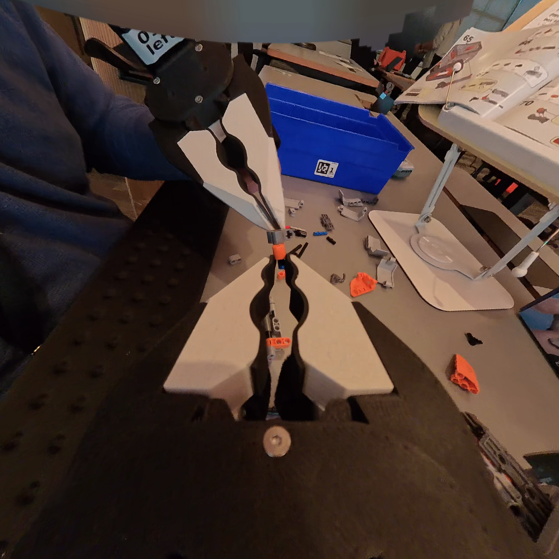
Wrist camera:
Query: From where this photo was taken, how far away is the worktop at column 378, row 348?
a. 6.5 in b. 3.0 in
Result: b
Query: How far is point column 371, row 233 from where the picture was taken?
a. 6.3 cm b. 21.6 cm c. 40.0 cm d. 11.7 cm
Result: c
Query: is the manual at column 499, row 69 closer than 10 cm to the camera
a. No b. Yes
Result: a
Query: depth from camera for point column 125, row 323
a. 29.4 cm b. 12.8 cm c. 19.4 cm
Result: c
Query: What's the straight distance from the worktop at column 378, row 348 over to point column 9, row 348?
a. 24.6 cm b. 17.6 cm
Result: a
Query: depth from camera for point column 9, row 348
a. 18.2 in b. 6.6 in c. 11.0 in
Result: b
